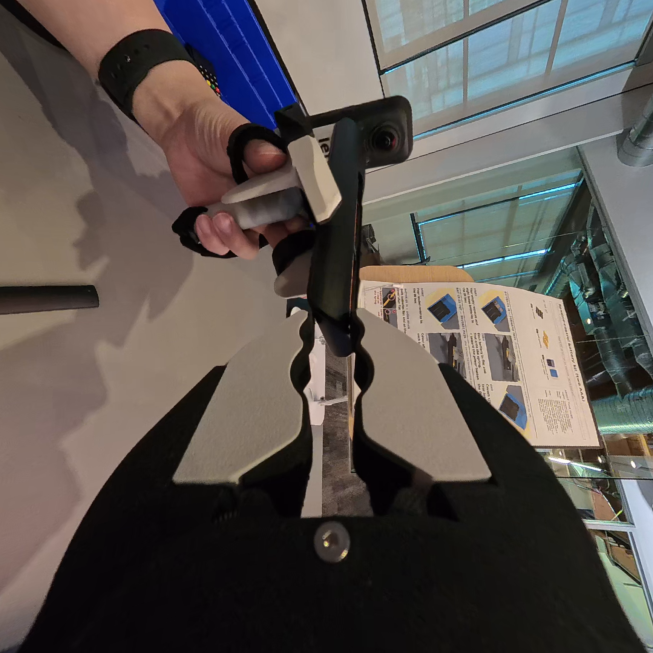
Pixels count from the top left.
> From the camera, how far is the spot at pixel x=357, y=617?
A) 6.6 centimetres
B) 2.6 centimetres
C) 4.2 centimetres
C
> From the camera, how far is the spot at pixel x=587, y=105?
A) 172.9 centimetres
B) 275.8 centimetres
B
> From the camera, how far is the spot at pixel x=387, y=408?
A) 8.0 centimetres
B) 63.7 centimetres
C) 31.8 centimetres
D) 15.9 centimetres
A
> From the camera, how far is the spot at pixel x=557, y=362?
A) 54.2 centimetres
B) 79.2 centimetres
A
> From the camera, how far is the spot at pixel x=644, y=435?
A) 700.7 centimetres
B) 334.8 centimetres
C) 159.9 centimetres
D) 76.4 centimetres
B
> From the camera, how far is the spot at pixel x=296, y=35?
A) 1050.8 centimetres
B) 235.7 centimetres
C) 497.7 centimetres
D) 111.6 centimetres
B
